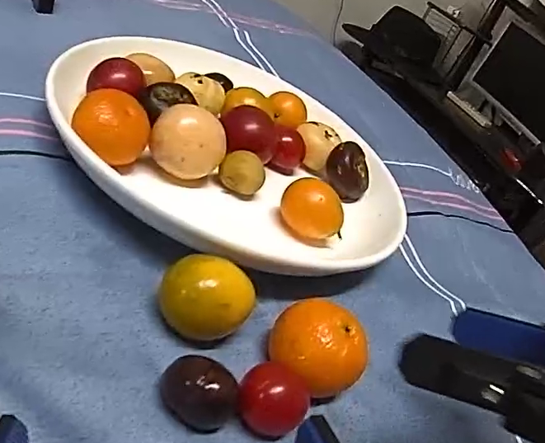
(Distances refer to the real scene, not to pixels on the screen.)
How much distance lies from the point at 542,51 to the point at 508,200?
64.6 cm

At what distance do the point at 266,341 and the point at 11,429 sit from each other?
15.7cm

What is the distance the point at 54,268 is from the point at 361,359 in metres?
0.15

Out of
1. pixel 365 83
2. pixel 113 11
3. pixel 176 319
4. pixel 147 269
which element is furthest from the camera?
pixel 365 83

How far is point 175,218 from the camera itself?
0.743 feet

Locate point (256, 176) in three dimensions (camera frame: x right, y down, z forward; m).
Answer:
(-0.010, -0.028, 0.310)

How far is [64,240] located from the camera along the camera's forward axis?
22.8 centimetres

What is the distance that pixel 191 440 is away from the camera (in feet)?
0.59

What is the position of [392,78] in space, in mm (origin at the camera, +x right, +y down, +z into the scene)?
(347, -402, 1368)

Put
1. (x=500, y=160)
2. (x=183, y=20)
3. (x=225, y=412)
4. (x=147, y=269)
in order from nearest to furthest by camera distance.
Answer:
(x=225, y=412) → (x=147, y=269) → (x=183, y=20) → (x=500, y=160)

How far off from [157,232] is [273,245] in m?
0.07

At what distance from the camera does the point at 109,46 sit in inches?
13.85

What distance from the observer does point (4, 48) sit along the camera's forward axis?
1.159 ft

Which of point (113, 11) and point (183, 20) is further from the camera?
point (183, 20)

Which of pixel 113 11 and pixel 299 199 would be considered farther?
pixel 113 11

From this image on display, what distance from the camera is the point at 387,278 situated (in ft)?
1.09

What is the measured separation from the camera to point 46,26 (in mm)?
425

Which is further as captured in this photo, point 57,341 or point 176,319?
point 176,319

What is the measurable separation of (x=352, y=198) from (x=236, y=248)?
0.17m

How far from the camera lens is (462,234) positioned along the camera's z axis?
43.6 centimetres

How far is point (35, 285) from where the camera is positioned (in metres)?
0.20

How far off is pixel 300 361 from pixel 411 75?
3.926 feet

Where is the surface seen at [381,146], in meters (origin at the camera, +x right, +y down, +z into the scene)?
(0.110, -0.075, 0.496)
